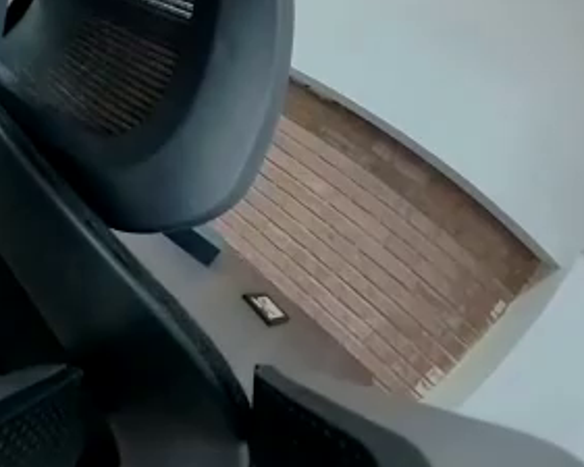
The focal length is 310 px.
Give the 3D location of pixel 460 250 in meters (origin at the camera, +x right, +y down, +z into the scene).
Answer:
(0.597, 0.060, 1.144)

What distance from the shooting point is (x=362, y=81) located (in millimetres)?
1072

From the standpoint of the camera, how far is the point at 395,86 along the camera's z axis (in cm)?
105.5

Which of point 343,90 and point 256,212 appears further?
point 256,212

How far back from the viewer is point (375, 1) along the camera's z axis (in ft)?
3.449

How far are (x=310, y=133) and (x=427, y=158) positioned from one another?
0.420 m

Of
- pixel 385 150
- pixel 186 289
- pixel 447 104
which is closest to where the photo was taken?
pixel 186 289

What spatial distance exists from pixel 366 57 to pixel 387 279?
775mm

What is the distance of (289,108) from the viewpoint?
47.71 inches

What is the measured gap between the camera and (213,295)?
0.814 m

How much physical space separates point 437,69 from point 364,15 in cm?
32.1

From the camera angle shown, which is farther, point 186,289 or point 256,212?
point 256,212

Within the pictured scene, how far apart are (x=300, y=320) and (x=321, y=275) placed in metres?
0.196

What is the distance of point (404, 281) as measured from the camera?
1.172 metres

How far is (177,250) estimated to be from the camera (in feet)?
2.847

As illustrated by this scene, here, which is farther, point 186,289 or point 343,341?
point 343,341

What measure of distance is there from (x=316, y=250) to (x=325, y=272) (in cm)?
8.9

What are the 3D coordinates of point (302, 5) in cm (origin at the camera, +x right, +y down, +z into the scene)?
(9.9, -87.2, 109.3)

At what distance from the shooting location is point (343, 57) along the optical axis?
1078 millimetres

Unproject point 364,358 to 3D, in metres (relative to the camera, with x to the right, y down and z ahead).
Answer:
(0.284, 0.453, 1.187)

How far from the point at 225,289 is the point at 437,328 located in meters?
0.786

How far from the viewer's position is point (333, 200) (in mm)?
1199

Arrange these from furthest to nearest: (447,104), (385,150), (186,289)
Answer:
(385,150) → (447,104) → (186,289)
